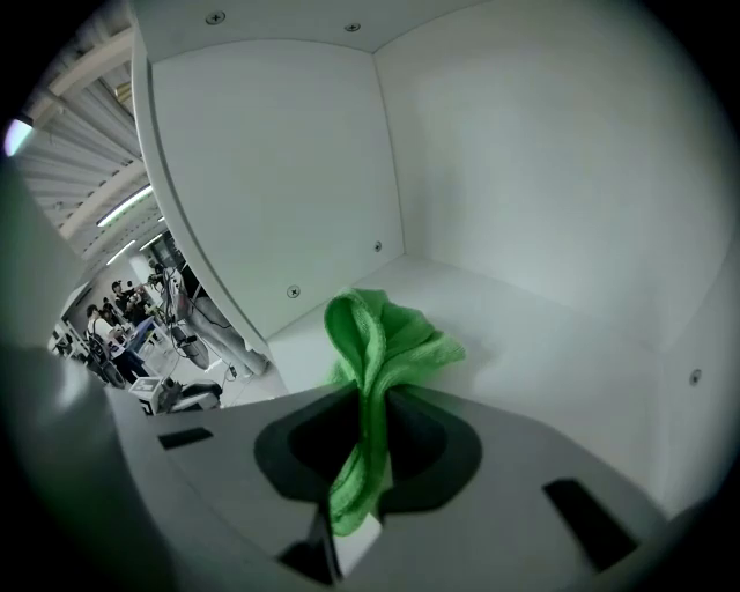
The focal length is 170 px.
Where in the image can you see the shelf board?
[533,347]

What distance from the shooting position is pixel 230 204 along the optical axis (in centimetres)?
11.6

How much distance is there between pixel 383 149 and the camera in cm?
18.8

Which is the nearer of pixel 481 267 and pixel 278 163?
pixel 278 163

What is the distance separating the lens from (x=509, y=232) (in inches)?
5.98

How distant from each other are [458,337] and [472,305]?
0.045 metres

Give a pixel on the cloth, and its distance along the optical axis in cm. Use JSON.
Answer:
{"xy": [383, 340], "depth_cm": 10.4}

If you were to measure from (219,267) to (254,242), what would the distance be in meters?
0.041

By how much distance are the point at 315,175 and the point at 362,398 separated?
0.201 metres

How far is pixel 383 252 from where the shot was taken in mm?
256

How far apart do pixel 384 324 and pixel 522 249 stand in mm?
170

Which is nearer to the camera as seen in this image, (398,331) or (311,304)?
(398,331)

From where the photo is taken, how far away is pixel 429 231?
232 millimetres

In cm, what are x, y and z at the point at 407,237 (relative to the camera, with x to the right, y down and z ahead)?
(5.7, -9.2, 26.7)

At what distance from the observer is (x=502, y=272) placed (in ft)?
0.586

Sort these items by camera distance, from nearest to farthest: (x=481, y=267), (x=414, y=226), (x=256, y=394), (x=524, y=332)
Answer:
(x=524, y=332), (x=481, y=267), (x=414, y=226), (x=256, y=394)

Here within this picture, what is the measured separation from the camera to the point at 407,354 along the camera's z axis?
0.337 feet

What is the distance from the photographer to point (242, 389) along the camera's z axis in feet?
4.512

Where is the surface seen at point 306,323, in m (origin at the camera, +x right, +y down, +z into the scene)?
(-0.075, 0.032, 0.195)
